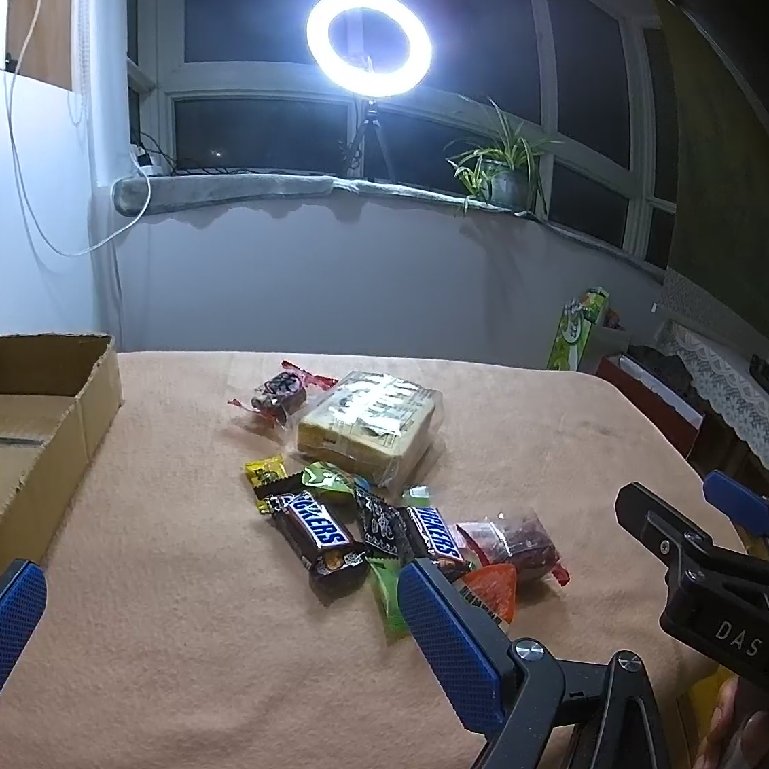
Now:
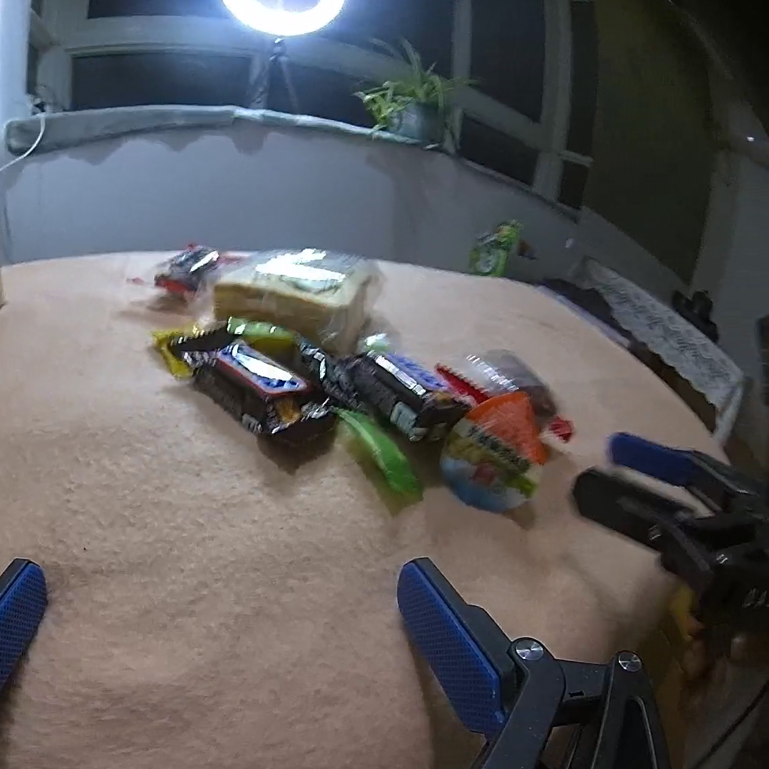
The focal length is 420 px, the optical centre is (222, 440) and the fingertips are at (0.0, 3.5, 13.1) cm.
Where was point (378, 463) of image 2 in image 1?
[385, 610]
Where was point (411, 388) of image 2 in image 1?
[428, 548]
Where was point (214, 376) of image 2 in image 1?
[286, 521]
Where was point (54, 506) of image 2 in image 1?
[166, 611]
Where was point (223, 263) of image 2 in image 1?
[310, 385]
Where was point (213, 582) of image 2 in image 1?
[260, 676]
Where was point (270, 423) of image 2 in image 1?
[318, 569]
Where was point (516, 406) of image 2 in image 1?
[501, 576]
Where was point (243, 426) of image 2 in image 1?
[302, 564]
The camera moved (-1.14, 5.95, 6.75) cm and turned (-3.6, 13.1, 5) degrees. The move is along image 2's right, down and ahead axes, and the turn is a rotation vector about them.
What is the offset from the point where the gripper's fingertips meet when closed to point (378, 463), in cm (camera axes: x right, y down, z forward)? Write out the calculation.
Match in image 1: (385, 610)
Lens distortion: too large to triangulate
Depth ≈ 14.3 cm
Right of the camera ≈ 5.6 cm
Down from the camera ≈ 0.8 cm
From the fingertips = (right, down, depth) - fingertips = (5.6, 0.8, 14.3) - (0.0, 3.5, 13.1) = (5.6, -2.7, 1.2) cm
Between the fingers? no
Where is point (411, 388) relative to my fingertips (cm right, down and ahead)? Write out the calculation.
Match in image 1: (428, 548)
Lens distortion: too large to triangulate
Depth ≈ 15.4 cm
Right of the camera ≈ 7.5 cm
Down from the camera ≈ -2.1 cm
From the fingertips = (right, down, depth) - fingertips = (7.5, -2.1, 15.4) - (0.0, 3.5, 13.1) = (7.5, -5.6, 2.3) cm
Between the fingers? no
